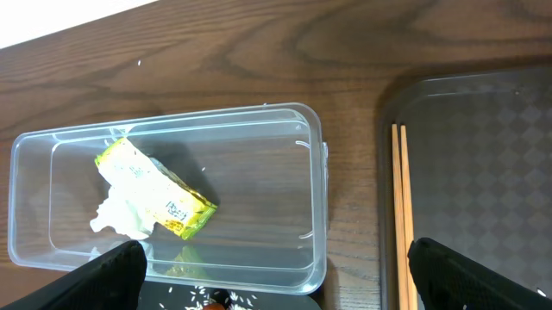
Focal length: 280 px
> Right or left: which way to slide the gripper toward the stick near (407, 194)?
right
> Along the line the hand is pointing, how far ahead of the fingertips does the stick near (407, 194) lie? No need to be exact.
About 6 inches, forward only.
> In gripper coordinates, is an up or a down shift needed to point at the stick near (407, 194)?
It's down.
